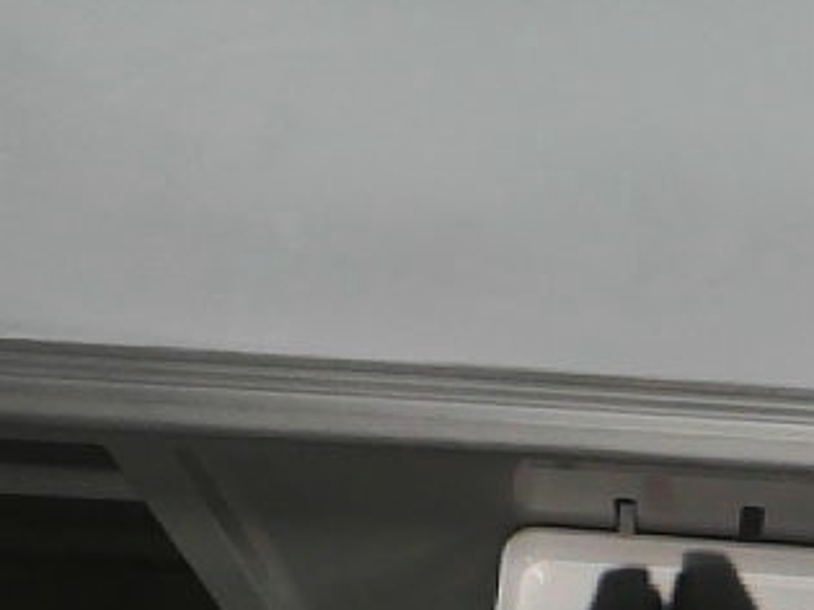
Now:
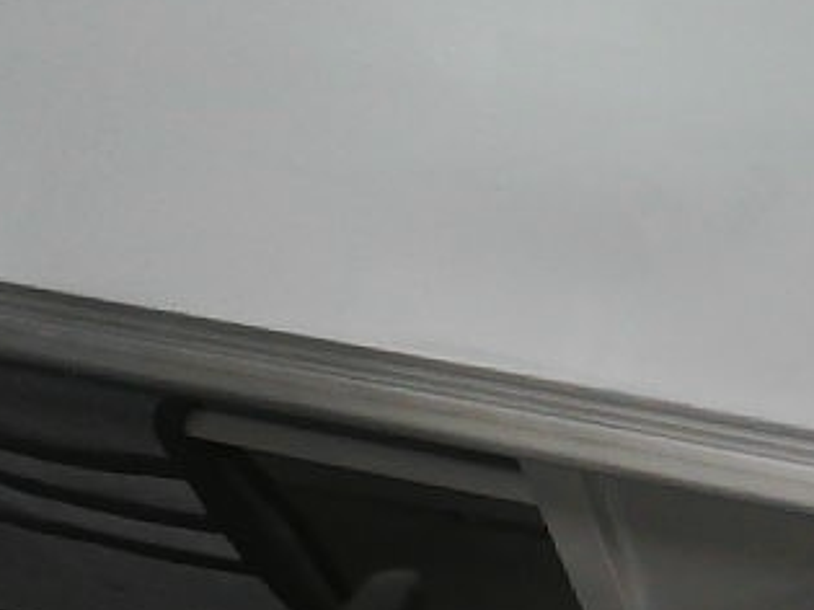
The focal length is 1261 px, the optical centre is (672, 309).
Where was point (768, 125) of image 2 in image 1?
[270, 59]
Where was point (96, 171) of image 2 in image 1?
out of view
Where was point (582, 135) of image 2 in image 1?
[84, 84]
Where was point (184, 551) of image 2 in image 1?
out of view
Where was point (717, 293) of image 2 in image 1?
[247, 234]
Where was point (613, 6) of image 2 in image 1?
out of view
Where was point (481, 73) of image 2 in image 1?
out of view
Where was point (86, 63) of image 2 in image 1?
out of view
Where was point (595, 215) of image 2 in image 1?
[111, 167]
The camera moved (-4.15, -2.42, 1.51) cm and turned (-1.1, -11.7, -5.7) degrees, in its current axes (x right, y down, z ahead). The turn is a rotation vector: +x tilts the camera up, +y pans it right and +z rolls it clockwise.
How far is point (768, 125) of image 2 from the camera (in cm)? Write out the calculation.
Same point in image 1: (270, 59)
Lens distortion: small
With the camera's turn undone = (270, 59) rotated by (1.1, 11.7, 5.7) degrees = (565, 19)
Disparity in x = 565 - 768 = -203 px
Pixels from centre = 565 - 672 = -107 px
Depth = (focal length * move right - pixels from centre * move ahead) / disparity = (1261 * (-4.15) - (-107) * 1.51) / (-203) = (-5233.15 - (-161.57)) / (-203) = -5071.58 / (-203) = 25.0 cm
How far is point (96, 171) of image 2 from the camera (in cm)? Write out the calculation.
Same point in image 1: out of view, so can't triangulate
Depth by eye: about 30.9 cm
